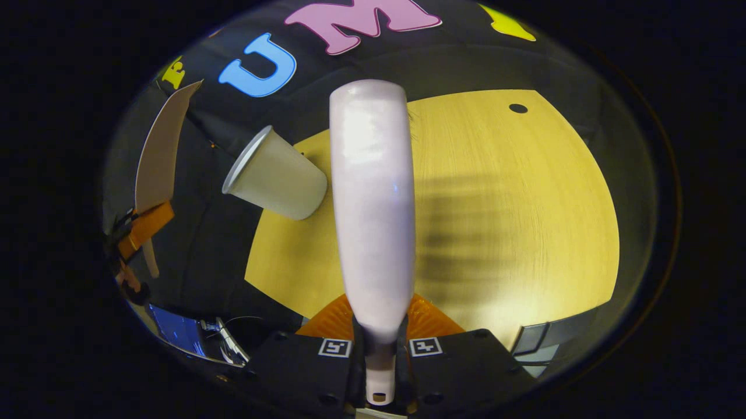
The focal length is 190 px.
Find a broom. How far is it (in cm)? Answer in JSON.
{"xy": [373, 198], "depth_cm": 7.6}
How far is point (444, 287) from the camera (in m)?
0.25
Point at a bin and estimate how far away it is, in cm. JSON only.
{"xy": [273, 174], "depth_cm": 37.2}
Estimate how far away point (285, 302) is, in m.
0.43
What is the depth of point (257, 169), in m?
0.34
